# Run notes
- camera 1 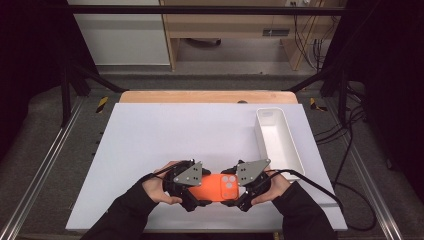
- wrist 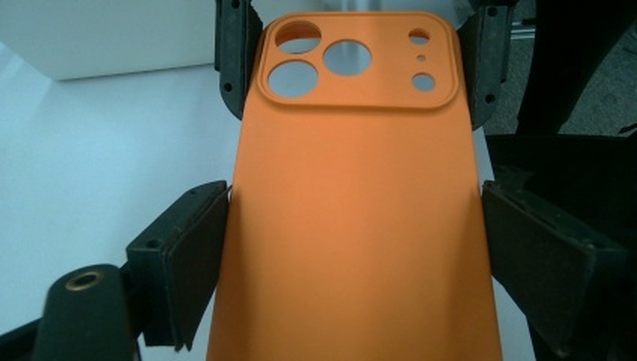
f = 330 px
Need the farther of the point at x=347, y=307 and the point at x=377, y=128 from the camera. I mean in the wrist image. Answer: the point at x=377, y=128
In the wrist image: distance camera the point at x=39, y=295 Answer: 20.6 cm
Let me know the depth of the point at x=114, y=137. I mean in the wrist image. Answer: 26.3 cm
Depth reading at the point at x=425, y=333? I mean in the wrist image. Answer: 7.7 cm
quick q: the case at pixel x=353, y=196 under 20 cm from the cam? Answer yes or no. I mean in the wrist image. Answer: yes
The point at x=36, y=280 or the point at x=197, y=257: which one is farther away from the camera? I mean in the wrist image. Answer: the point at x=36, y=280
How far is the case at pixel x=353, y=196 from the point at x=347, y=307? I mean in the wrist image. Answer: 3.4 cm
